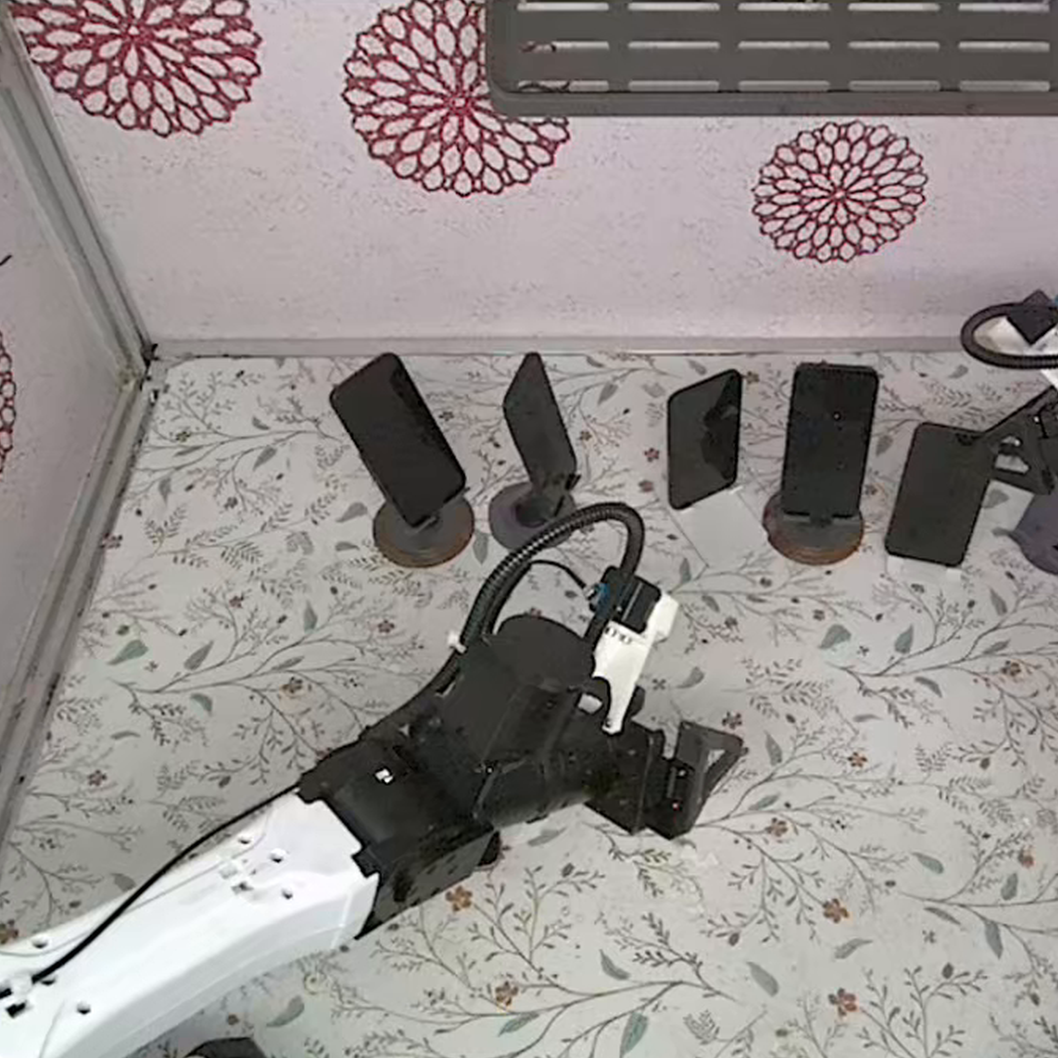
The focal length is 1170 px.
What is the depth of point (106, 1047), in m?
0.467
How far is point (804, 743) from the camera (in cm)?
95.4
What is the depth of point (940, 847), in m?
0.903
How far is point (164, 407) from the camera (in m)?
1.199
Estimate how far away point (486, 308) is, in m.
1.252
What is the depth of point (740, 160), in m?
1.120
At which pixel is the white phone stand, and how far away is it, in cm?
(727, 536), 108.5 cm
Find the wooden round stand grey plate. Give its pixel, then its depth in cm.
(812, 541), 108.1 cm
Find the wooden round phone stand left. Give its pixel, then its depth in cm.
(407, 544), 106.2 cm
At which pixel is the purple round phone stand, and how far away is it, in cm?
(517, 513), 108.9 cm
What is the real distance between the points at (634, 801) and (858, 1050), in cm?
28.0
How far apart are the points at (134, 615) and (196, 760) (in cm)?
16.4
